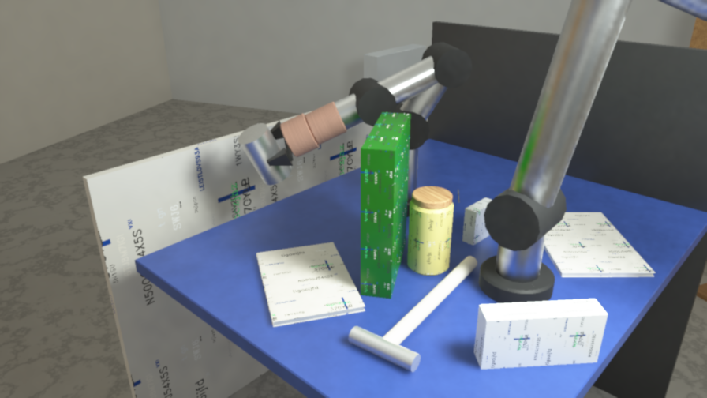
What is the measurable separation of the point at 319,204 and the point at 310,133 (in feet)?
0.793

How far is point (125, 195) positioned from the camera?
1.170 metres

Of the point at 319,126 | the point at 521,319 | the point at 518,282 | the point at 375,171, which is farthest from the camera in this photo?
the point at 319,126

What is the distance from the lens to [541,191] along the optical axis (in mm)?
865

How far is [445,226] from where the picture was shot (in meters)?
0.986

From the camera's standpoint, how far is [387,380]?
2.581 feet

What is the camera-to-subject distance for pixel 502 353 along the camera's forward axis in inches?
31.29

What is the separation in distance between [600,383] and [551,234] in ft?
2.280

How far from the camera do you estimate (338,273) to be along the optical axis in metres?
1.019

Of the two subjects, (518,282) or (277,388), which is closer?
(518,282)

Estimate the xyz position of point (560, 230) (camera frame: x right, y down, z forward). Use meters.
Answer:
(0.432, 0.067, 1.164)

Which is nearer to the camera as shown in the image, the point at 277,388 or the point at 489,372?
the point at 489,372

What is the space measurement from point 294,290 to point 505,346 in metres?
0.369

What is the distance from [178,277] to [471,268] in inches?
21.16

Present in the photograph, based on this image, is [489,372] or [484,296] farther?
[484,296]

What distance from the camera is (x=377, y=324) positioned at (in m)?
0.899

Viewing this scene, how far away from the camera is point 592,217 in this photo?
1.219 metres

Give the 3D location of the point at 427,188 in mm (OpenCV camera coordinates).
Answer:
(134, -19, 1017)

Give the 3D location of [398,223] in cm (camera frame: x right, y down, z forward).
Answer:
(8.0, 4.4, 98.5)

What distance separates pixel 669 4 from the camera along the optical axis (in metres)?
0.707

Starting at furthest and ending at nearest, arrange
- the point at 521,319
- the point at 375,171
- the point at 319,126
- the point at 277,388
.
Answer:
the point at 277,388
the point at 319,126
the point at 375,171
the point at 521,319

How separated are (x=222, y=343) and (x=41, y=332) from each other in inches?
29.77

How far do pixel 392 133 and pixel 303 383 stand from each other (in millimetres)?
416
